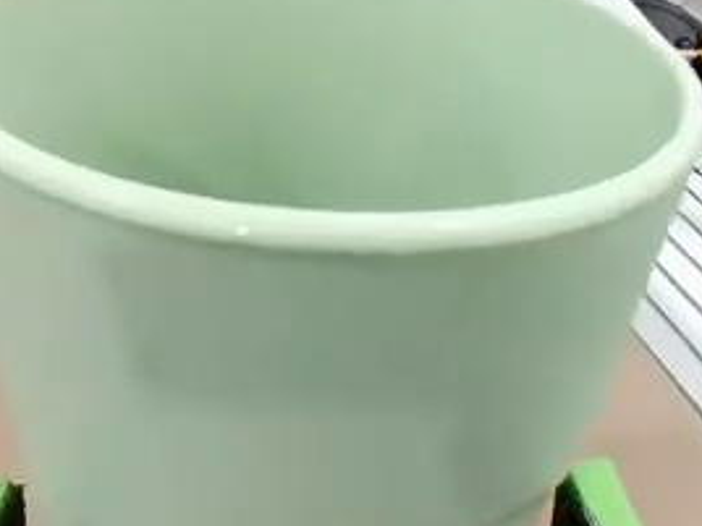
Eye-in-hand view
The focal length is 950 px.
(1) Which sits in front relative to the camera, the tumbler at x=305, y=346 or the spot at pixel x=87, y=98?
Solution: tumbler at x=305, y=346
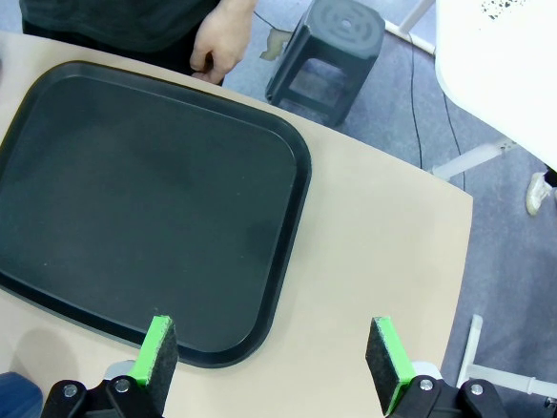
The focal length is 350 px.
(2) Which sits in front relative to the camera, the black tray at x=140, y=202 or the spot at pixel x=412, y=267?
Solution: black tray at x=140, y=202
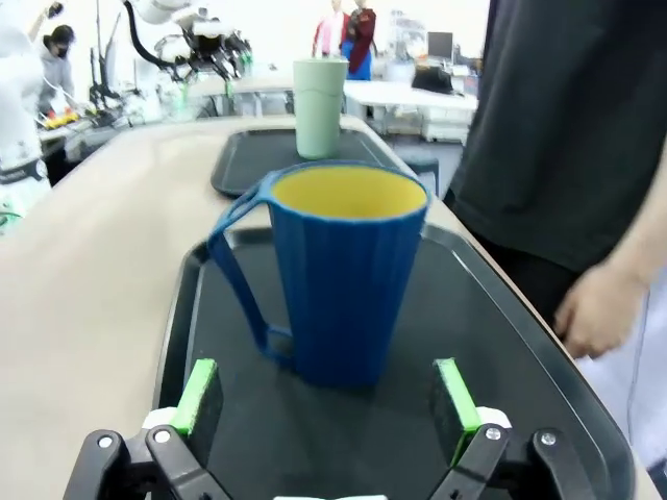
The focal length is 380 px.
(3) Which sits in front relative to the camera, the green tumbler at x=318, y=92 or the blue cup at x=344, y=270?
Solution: blue cup
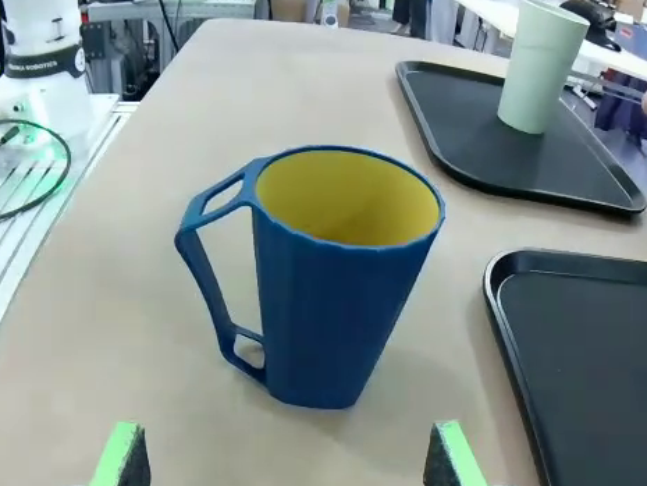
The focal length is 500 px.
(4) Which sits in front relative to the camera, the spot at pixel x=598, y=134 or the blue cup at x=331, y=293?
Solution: blue cup at x=331, y=293
